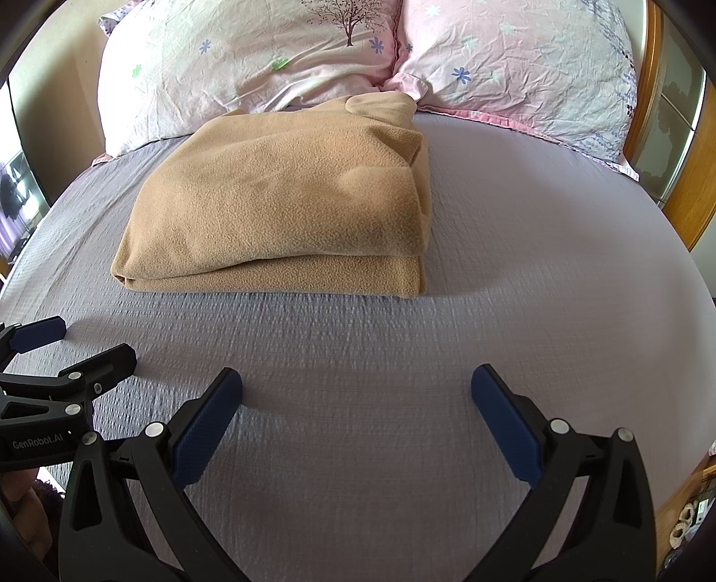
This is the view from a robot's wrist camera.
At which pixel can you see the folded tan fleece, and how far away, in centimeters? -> column 278, row 211, 12.1cm
